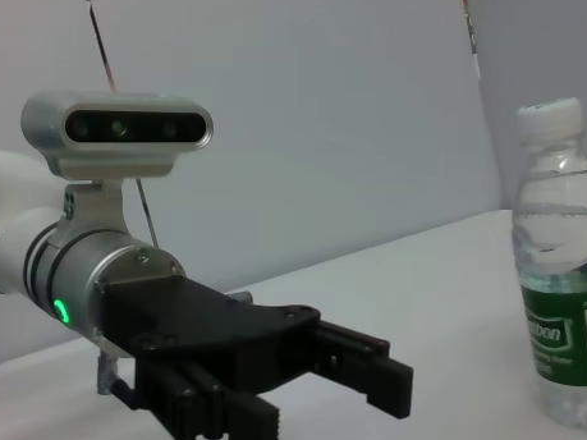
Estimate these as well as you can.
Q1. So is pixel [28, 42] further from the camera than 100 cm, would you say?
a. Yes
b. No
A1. b. No

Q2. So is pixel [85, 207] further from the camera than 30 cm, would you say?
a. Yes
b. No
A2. a. Yes

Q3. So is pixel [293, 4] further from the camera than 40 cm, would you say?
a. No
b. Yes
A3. b. Yes

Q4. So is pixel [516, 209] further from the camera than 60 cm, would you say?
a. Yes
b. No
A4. b. No

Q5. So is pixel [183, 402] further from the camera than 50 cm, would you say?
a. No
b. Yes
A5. a. No

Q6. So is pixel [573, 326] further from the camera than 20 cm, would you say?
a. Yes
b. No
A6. a. Yes

